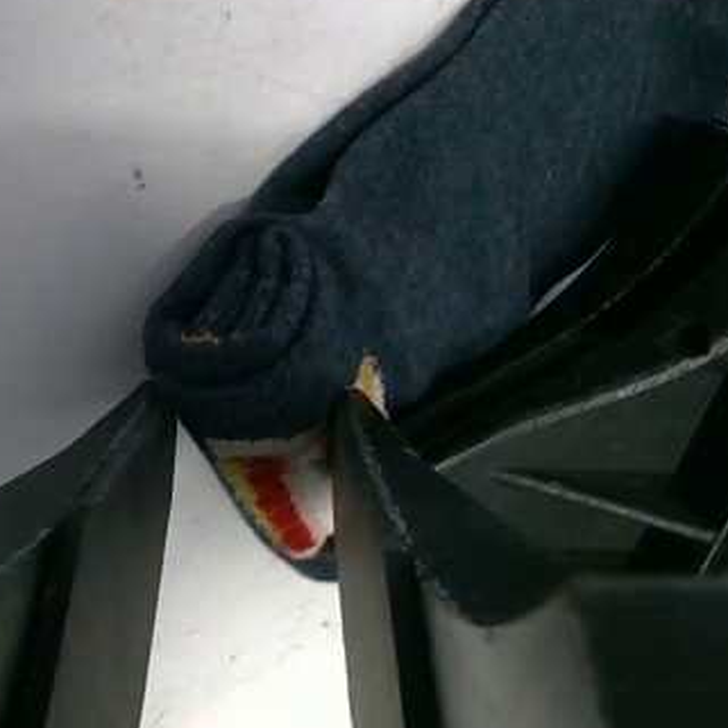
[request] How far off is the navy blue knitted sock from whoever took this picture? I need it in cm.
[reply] 16.6 centimetres
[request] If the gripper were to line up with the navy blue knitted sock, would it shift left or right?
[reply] right
